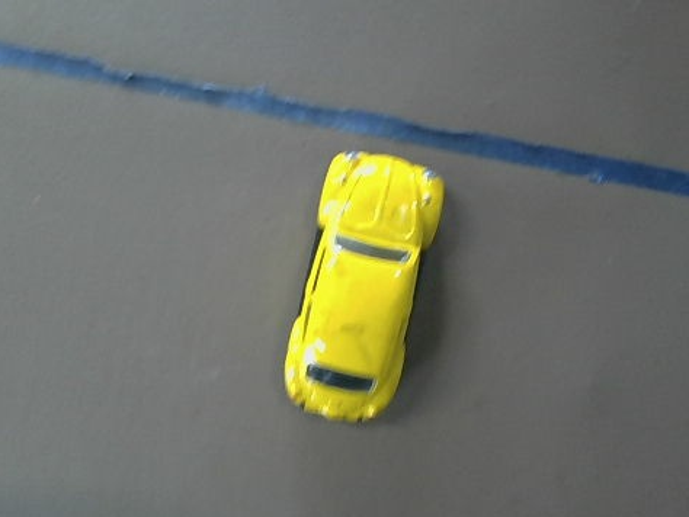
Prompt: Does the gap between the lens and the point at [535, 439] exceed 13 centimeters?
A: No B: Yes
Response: B

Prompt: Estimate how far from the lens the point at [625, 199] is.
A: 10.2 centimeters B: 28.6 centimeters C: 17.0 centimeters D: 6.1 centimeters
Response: B

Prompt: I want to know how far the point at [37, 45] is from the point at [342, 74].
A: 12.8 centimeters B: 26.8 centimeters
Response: A

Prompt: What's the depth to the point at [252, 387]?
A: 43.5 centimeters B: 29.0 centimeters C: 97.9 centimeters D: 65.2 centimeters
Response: B

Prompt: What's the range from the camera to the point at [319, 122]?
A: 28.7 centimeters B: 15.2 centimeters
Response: A

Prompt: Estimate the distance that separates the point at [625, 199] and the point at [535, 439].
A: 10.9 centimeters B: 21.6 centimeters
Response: A

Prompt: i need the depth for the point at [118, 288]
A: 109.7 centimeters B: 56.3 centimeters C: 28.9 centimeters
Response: C

